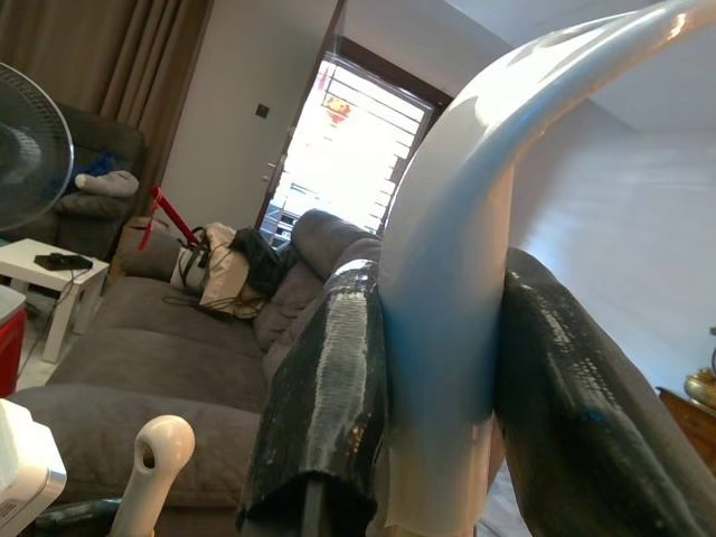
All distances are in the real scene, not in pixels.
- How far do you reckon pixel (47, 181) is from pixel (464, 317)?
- 111.0 centimetres.
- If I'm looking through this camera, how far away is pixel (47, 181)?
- 94.2 centimetres.
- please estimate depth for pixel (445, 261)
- 6.8 centimetres.
